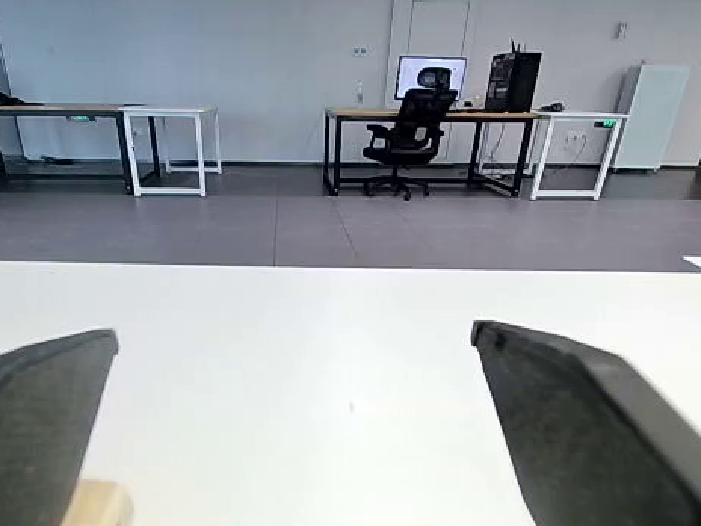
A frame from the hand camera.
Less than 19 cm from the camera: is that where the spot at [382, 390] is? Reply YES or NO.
NO.
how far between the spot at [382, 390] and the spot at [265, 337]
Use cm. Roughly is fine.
9 cm.
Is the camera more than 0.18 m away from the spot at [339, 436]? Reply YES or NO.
YES.
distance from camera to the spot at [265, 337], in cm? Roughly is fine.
32 cm.
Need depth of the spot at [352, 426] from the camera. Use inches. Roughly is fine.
9 in.
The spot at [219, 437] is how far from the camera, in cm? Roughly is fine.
23 cm.
